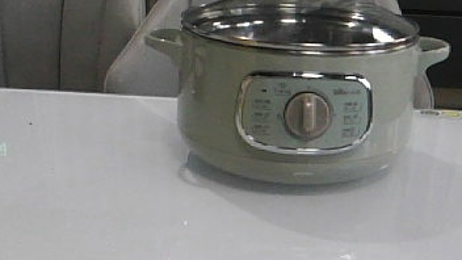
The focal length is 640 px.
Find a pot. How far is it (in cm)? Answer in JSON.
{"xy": [298, 74], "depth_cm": 55.2}
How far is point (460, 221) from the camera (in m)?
0.58
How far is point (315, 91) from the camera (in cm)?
55.4
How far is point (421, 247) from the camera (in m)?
0.53
